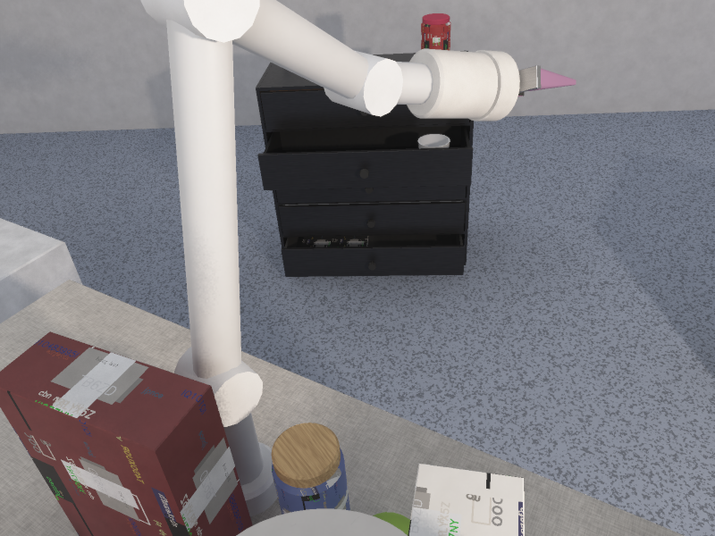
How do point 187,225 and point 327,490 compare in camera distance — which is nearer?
point 187,225

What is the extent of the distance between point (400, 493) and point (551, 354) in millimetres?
1216

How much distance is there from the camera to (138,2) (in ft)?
9.444

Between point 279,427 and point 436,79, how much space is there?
1.342ft

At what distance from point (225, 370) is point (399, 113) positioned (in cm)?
139.0

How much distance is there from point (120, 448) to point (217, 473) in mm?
83

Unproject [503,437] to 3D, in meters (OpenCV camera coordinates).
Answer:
(0.361, 0.418, 1.482)

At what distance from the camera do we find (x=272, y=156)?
1.705 meters

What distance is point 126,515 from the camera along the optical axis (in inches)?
18.40

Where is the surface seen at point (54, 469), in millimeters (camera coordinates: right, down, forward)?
(-243, 161, 480)

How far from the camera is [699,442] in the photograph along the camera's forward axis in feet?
4.706

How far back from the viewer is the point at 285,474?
470 millimetres

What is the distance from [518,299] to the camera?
1904 millimetres

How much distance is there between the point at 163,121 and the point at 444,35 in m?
1.951

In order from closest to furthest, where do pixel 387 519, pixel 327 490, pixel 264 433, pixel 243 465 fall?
1. pixel 327 490
2. pixel 387 519
3. pixel 243 465
4. pixel 264 433

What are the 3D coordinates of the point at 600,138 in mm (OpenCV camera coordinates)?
(1140, -611, 2818)

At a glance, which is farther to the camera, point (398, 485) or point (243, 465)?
point (398, 485)

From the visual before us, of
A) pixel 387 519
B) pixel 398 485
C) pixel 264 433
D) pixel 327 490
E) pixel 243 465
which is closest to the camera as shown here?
pixel 327 490

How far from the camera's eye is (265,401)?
706 mm

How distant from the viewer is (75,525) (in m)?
0.542

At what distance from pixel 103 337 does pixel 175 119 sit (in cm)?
51.3

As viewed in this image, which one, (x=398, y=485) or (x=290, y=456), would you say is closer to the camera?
(x=290, y=456)

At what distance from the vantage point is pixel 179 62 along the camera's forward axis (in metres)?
0.376
